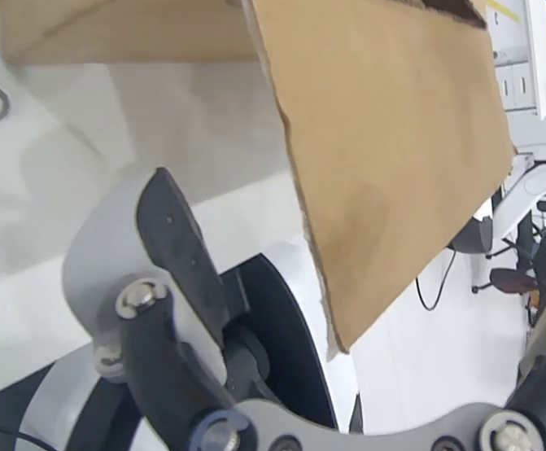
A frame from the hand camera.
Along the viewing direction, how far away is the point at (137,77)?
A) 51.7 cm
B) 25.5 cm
B) 25.5 cm
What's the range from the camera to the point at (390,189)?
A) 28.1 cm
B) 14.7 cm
B) 14.7 cm
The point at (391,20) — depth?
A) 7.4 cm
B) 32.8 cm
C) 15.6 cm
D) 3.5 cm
C) 15.6 cm
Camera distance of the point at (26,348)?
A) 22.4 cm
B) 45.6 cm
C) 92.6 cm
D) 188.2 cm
A) 22.4 cm
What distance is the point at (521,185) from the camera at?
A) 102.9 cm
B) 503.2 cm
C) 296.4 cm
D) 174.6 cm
D) 174.6 cm
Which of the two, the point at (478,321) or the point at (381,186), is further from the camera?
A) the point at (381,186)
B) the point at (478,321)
B) the point at (478,321)
